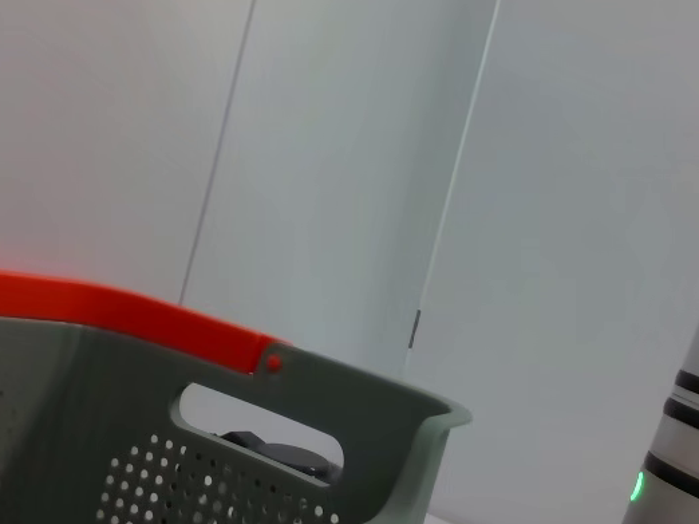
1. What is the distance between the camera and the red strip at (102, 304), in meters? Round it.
About 0.48 m from the camera.
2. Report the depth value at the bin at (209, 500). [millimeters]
450 mm from the camera.
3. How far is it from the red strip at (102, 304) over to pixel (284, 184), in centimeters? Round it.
Close to 21 cm.
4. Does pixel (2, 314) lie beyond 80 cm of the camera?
no
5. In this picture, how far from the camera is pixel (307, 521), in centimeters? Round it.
The camera is 42 cm from pixel (307, 521).
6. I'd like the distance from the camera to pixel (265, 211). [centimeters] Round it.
Somewhere near 63 cm.
